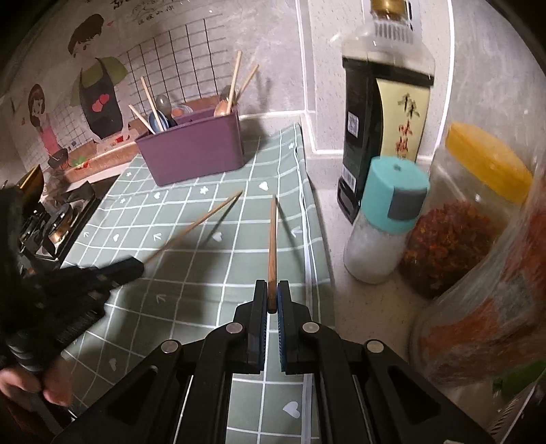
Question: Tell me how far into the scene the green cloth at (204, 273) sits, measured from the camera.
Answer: It's 22.3 cm away.

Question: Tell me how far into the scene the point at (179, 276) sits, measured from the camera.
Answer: It's 22.3 cm away.

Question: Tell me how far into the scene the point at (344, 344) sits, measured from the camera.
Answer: It's 7.1 cm away.

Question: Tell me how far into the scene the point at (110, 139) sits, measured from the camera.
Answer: It's 43.3 cm away.

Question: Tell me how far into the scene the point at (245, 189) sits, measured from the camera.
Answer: It's 31.3 cm away.

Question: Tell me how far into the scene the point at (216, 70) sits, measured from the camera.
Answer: It's 32.7 cm away.

